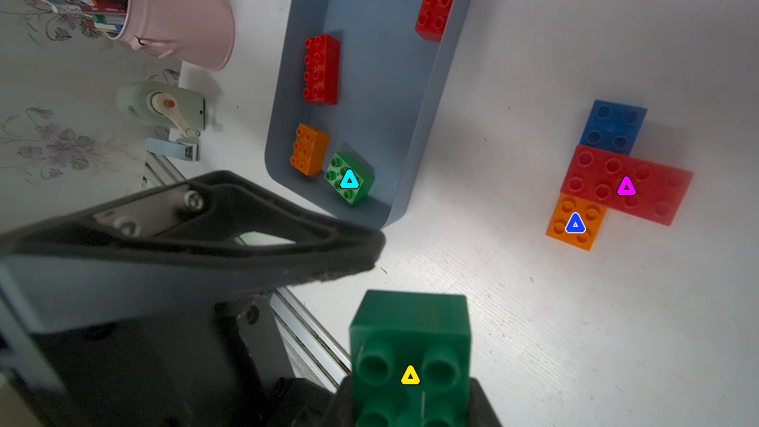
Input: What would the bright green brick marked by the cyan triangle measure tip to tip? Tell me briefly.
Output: I make the bright green brick marked by the cyan triangle about 5.3 cm.
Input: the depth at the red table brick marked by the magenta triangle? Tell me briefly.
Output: 18.8 cm, roughly.
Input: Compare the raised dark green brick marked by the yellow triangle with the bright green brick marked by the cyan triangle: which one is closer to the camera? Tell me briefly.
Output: That's the raised dark green brick.
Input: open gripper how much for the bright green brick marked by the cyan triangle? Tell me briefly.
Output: 3.6 cm, roughly.
